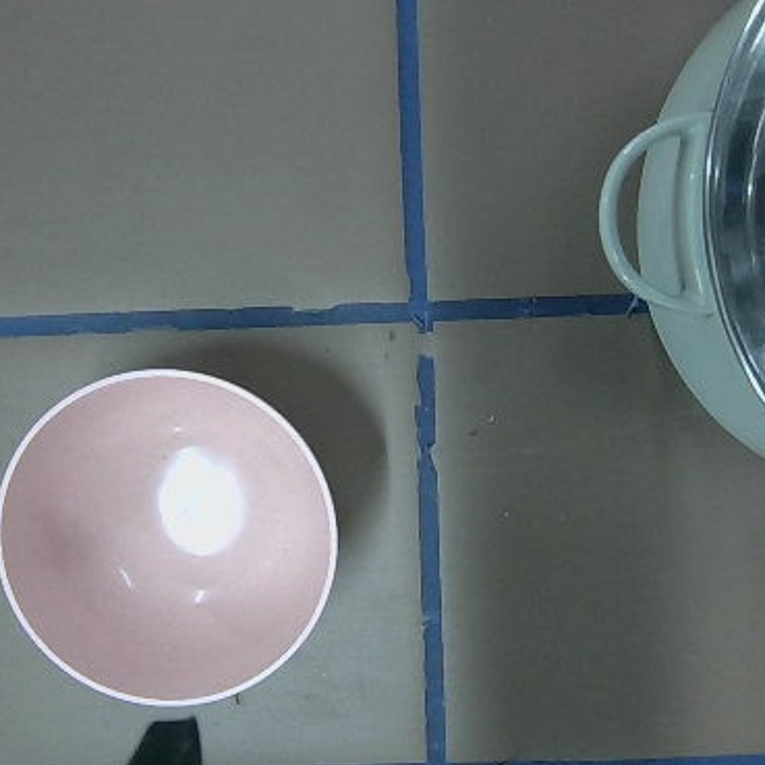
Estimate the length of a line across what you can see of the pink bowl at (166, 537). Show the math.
Actual size ≈ 14.7 cm
Opposite edges: (165, 370), (165, 703)
Apparent size = 703 - 370 = 333 px
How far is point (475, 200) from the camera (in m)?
0.46
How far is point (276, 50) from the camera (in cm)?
45.8
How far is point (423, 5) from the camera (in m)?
0.45
